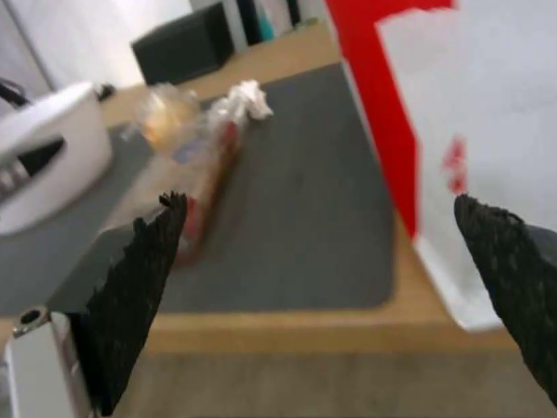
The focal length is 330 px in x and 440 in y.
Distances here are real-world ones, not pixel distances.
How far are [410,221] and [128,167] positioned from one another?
16.99 inches

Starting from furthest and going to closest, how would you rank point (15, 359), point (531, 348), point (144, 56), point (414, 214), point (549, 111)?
1. point (144, 56)
2. point (414, 214)
3. point (549, 111)
4. point (531, 348)
5. point (15, 359)

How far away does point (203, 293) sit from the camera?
0.919ft

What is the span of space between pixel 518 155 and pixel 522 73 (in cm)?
2.9

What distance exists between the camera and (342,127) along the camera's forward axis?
38.3 cm

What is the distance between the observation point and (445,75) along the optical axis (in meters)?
0.141

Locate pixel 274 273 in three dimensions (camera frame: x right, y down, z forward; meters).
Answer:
(-0.003, 0.040, 0.271)

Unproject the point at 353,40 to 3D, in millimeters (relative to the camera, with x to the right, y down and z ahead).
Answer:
(42, -70, 181)

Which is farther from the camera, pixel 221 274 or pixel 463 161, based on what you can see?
pixel 221 274

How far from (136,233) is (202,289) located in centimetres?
19.4

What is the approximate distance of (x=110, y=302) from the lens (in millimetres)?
80

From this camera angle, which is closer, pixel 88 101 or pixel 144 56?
pixel 88 101

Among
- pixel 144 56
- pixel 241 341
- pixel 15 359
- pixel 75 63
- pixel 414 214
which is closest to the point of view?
pixel 15 359

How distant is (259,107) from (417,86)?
349 millimetres

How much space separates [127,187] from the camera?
1.491 ft

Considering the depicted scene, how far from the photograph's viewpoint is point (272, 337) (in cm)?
24.7

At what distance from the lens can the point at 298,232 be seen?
294 mm

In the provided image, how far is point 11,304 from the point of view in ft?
1.112

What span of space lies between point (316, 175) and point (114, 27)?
2.780 ft

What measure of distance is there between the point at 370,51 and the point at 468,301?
120mm

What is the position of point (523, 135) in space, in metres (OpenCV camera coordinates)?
(0.110, -0.025, 0.140)

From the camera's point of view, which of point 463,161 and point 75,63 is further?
point 75,63

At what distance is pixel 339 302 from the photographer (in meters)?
0.235
